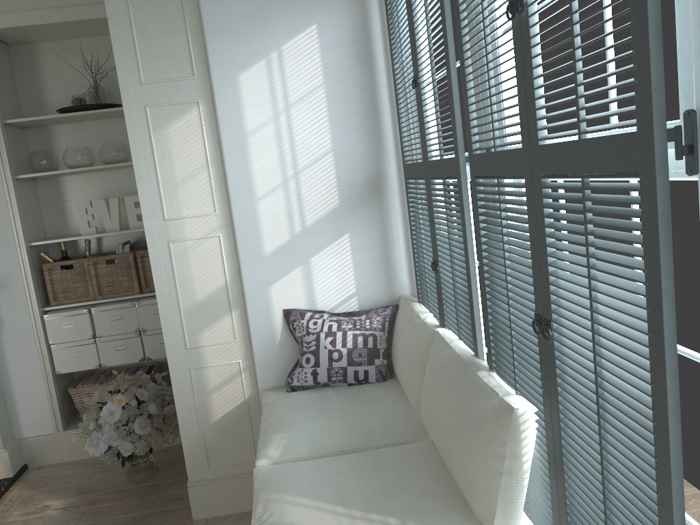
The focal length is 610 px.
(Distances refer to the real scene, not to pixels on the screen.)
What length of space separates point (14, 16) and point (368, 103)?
222 cm

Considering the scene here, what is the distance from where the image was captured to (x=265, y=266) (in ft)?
9.20

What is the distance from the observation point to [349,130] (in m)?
2.76

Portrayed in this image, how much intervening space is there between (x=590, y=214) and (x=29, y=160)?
3.56m

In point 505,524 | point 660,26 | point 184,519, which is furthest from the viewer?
point 184,519

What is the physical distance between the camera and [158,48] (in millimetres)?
2663

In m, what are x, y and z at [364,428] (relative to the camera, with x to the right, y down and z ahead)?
(0.05, 0.61, 2.23)

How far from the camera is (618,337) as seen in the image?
103 cm

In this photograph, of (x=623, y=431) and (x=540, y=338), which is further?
(x=540, y=338)

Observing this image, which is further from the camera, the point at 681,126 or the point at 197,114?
the point at 197,114

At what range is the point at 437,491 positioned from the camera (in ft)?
5.64

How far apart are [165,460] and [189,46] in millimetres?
2404

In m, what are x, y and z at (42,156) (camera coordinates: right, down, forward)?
(-1.86, -0.64, 3.68)

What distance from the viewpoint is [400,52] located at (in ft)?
7.81

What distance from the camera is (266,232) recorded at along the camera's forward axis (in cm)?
278

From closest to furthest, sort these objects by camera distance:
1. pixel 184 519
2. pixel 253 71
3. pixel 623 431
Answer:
pixel 623 431 < pixel 253 71 < pixel 184 519

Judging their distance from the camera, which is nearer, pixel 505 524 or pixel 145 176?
pixel 505 524

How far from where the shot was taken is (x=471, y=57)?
157 centimetres

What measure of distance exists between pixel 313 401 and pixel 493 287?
3.85 ft

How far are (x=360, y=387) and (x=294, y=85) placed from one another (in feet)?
4.49

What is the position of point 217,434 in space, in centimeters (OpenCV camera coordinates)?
(-64, 83, 292)

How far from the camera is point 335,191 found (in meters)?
2.79

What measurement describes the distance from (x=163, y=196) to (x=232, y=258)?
0.41 m
